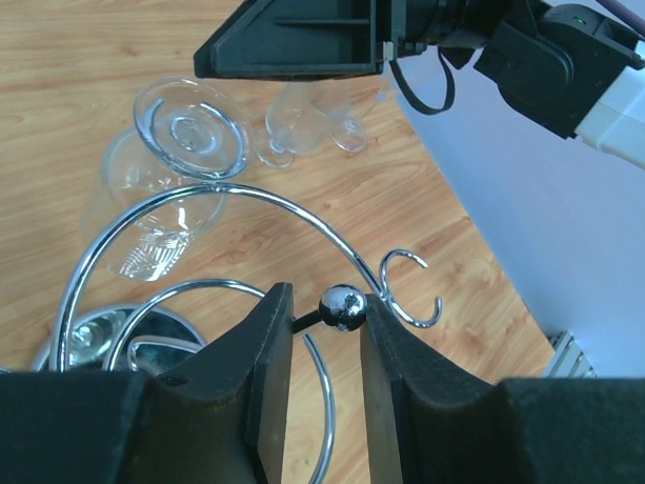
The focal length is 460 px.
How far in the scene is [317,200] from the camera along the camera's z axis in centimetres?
56.1

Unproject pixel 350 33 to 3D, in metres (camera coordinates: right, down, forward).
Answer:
(0.015, -0.110, 0.239)

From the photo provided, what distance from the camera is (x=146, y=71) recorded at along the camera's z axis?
0.496 metres

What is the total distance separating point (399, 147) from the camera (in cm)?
70.0

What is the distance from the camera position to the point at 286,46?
0.749 ft

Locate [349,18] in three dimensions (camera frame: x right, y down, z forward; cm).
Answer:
(1.5, -11.8, 23.8)

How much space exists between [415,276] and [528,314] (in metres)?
0.246

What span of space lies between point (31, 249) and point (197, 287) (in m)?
0.137

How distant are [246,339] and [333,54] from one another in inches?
7.38

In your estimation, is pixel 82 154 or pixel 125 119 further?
pixel 125 119

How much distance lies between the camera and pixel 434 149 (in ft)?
2.649

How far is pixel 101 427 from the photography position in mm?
31

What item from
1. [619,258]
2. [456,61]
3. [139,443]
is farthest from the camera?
[619,258]

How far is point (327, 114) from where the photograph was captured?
0.632m

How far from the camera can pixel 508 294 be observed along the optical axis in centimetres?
70.7

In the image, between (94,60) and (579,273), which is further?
(579,273)

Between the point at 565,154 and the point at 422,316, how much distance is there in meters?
0.340
